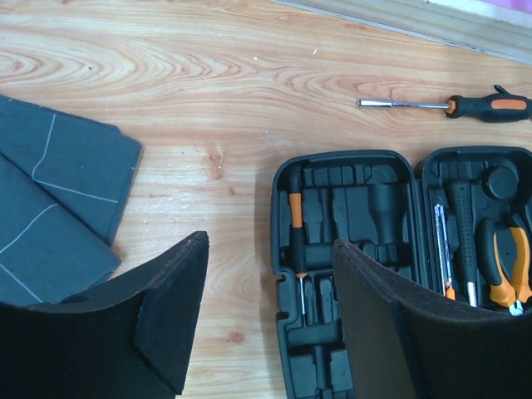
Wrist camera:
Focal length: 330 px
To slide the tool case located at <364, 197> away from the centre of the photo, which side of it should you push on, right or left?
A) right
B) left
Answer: B) left
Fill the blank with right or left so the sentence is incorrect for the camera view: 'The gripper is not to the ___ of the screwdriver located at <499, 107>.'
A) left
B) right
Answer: A) left
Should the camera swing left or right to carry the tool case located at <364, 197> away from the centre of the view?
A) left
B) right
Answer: A) left
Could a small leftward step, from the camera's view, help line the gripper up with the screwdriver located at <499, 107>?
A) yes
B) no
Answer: B) no
